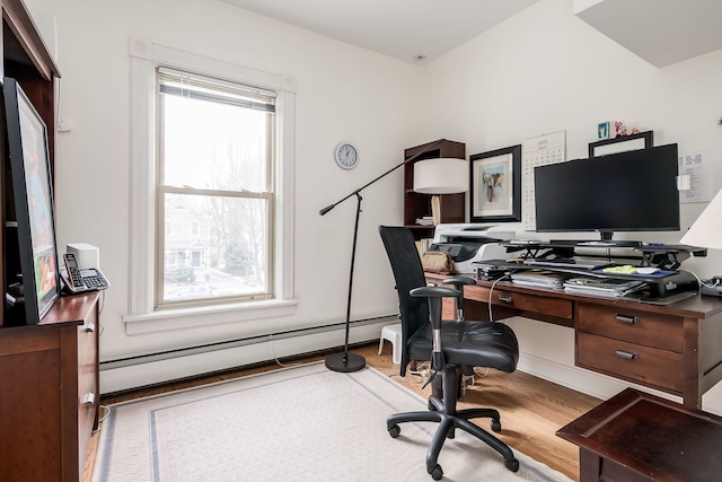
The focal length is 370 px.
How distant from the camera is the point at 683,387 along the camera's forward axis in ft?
4.27

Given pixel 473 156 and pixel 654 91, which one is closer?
pixel 654 91

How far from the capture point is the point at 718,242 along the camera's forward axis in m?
0.67

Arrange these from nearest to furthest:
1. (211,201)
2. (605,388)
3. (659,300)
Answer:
(659,300)
(605,388)
(211,201)

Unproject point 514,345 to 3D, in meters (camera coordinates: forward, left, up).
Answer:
(1.63, -0.68, -0.47)

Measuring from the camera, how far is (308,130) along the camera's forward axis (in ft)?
9.70

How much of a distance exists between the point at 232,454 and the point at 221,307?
3.69ft

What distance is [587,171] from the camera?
1973 mm

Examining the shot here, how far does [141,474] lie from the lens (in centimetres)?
154

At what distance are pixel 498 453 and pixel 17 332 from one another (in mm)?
1858

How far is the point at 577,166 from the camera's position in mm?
2016

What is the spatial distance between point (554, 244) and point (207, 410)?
215cm

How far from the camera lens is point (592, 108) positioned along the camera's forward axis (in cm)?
228

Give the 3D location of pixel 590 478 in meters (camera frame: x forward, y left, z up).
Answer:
(0.86, -0.53, -0.55)

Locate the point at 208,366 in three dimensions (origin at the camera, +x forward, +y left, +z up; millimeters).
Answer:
(2562, 1066, -873)

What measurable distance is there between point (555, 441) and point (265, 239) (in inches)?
88.0

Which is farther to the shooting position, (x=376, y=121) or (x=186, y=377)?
(x=376, y=121)

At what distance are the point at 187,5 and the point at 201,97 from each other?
0.59m

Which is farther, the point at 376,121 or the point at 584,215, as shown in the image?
the point at 376,121

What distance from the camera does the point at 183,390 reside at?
2.36 metres

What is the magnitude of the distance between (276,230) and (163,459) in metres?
1.63

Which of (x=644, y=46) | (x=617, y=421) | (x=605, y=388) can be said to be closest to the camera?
(x=617, y=421)

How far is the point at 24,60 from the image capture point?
58.7 inches
